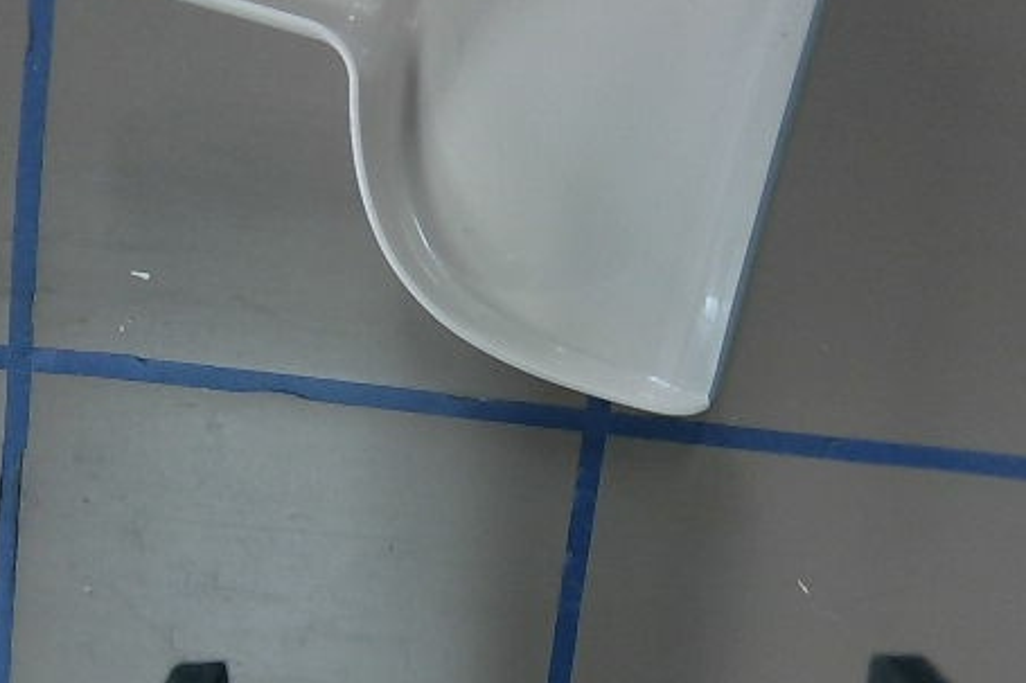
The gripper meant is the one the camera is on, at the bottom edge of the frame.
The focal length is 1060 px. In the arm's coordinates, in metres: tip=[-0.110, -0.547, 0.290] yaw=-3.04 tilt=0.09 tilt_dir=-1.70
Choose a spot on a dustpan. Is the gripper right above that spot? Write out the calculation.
Dustpan: pixel (614, 143)
Going straight down, the gripper lands at: (501, 422)
Offset right in the picture ≈ 0.045 m
Offset up in the picture ≈ 0.111 m
Picture right, in the arm's axes = (cos(yaw), sin(yaw)) = (cos(-3.04), sin(-3.04)) = (-0.995, -0.101)
Picture up, in the arm's axes = (-sin(yaw), cos(yaw)) = (0.101, -0.995)
Move = offset right * picture right + offset up * picture up = 0.045 * (-0.995, -0.101) + 0.111 * (0.101, -0.995) = (-0.034, -0.115) m
Target = tip + move = (-0.110, -0.547) + (-0.034, -0.115) = (-0.144, -0.662) m
Length of the move = sqrt((-0.034)^2 + (-0.115)^2) = 0.120 m
Lined up (within 0.02 m)? 0.120 >= 0.02, so no
